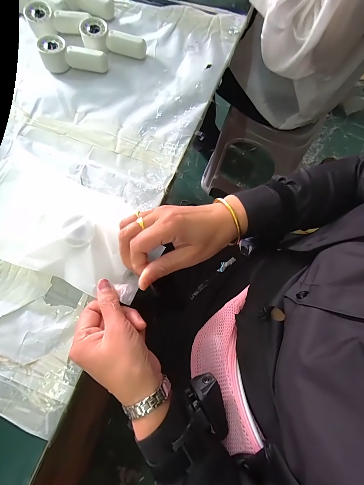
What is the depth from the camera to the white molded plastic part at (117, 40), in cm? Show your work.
Edges: (79, 30), (146, 45)
True size across the line of sight ≈ 11.7 cm
Size in pixels = √((146 - 79)² + (45 - 30)²) = 69 px
Focal length ≈ 250 px
Distance from the camera = focal length × true size / size in pixels = 250 × 11.7 / 69 = 42.4 cm
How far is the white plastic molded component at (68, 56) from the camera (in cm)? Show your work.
Edges: (39, 55), (106, 54)
True size across the line of sight ≈ 11.3 cm
Size in pixels = √((106 - 39)² + (55 - 54)²) = 67 px
Distance from the camera = focal length × true size / size in pixels = 250 × 11.3 / 67 = 42.2 cm
